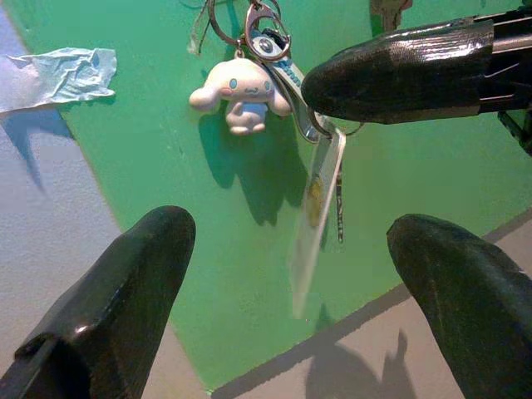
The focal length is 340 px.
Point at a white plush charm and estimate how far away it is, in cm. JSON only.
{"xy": [238, 81], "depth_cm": 17.5}
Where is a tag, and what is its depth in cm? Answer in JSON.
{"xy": [327, 153], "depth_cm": 15.1}
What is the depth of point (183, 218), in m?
0.094
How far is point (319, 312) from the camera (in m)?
0.324
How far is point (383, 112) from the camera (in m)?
0.128
